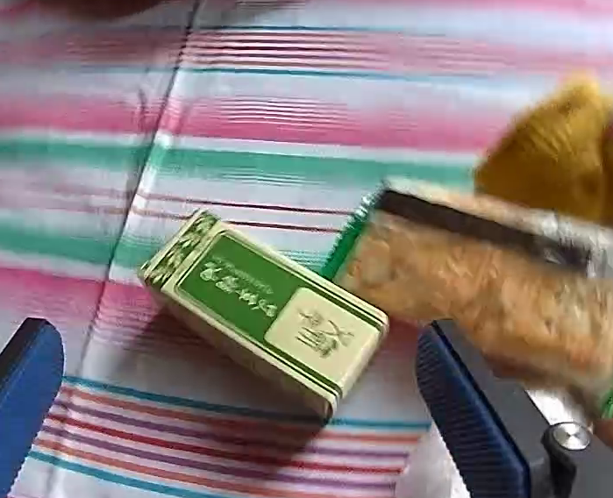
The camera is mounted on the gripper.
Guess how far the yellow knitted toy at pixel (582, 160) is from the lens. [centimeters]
16.6 centimeters

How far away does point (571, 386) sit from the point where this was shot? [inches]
5.7 inches

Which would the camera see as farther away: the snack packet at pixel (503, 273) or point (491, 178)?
point (491, 178)

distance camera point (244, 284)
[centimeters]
15.1 centimeters

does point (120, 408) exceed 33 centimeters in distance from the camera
no

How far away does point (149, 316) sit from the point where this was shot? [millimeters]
189 millimeters

